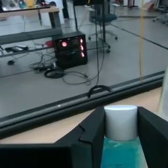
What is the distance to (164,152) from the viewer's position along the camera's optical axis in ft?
0.20

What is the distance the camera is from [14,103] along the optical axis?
72.59 inches

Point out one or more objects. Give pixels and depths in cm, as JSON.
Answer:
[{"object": "white cap", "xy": [120, 118], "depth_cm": 9.2}, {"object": "small blue white-capped toothpaste tube", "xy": [120, 138], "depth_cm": 9.1}]

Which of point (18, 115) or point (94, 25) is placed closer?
point (18, 115)

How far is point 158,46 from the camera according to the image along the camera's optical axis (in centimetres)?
291.3

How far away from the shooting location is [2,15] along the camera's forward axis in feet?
6.80

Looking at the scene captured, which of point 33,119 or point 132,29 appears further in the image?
point 132,29

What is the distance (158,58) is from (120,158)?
8.912ft

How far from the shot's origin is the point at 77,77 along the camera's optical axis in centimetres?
218.2

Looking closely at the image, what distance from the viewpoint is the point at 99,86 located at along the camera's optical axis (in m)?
1.50

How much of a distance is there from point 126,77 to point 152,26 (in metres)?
2.93

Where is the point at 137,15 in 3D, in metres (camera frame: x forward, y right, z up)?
(5.122, 1.884, 2.418)

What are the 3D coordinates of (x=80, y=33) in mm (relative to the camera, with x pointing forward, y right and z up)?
(2353, -38, 776)

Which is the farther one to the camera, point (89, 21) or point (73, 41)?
point (89, 21)

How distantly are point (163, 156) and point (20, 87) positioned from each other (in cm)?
224.6

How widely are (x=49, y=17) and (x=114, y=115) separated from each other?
2.80m

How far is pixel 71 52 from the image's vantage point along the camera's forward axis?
237.8cm

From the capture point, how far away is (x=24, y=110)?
1715 mm
